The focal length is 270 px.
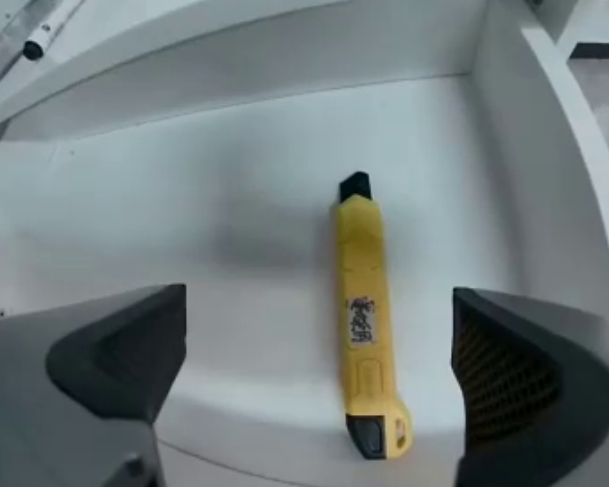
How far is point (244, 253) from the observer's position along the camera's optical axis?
0.199m

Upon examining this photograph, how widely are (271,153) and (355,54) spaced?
101 millimetres

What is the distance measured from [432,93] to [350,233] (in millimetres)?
130

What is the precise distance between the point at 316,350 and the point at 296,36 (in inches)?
8.23

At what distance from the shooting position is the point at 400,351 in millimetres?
164

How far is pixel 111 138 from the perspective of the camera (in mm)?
268

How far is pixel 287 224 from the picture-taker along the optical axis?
192 millimetres

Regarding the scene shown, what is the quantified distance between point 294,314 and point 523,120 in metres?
0.183

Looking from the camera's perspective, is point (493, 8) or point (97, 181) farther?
point (97, 181)

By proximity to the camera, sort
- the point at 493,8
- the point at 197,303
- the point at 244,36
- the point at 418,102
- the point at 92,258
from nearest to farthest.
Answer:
the point at 493,8, the point at 244,36, the point at 418,102, the point at 197,303, the point at 92,258

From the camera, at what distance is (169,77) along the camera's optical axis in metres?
0.187

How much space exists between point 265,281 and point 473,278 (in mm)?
135

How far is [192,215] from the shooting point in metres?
0.216

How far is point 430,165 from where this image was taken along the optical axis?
17.0 cm

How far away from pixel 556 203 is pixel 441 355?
0.354 ft

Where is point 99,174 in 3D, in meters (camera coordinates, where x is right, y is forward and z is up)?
(-0.234, 0.263, 0.064)

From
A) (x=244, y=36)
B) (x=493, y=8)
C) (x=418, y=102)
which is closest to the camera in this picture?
(x=493, y=8)

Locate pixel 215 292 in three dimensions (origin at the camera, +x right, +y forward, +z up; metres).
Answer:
(-0.064, 0.202, -0.038)

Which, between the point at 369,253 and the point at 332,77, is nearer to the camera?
the point at 369,253

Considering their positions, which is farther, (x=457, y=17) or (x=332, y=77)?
(x=332, y=77)

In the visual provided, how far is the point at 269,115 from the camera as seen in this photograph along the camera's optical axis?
0.687 feet

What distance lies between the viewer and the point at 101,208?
0.827 ft

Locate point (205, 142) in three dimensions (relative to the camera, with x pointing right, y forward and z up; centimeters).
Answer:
(-9.1, 22.4, 8.7)
